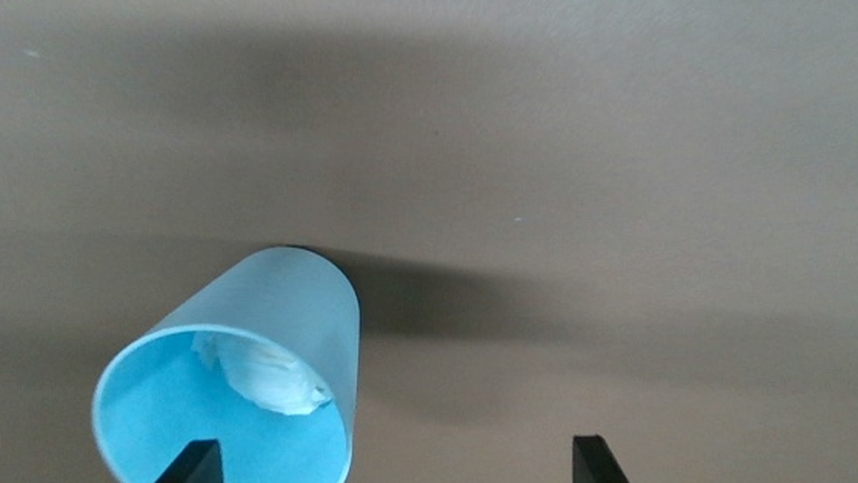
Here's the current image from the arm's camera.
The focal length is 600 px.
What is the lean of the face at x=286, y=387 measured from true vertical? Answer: 74 deg
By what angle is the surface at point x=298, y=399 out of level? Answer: 21 deg
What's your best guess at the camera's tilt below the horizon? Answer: 67 deg
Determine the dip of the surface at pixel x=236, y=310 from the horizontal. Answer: 81 deg
